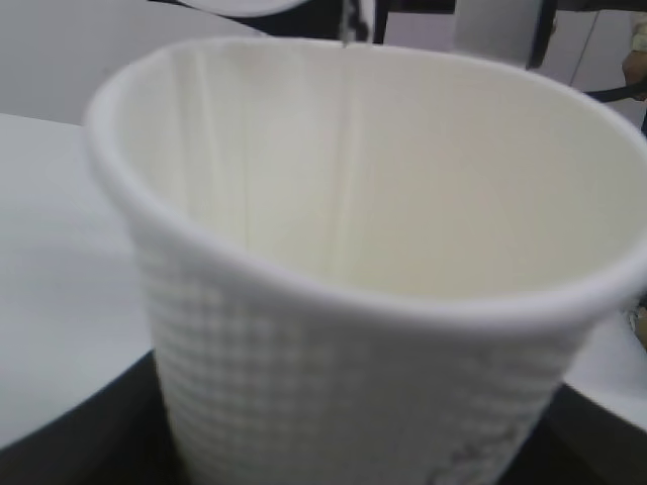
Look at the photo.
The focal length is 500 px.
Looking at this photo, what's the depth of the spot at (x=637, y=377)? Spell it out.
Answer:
three hundred one millimetres
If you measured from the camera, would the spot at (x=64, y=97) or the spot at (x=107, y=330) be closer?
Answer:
the spot at (x=107, y=330)
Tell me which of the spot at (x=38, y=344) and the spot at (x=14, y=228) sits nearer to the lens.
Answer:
the spot at (x=38, y=344)
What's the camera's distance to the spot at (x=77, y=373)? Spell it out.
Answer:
two hundred forty-one millimetres
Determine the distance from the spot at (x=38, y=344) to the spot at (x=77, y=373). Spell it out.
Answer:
thirty millimetres
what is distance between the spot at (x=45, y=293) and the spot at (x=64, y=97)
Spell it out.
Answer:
four hundred millimetres
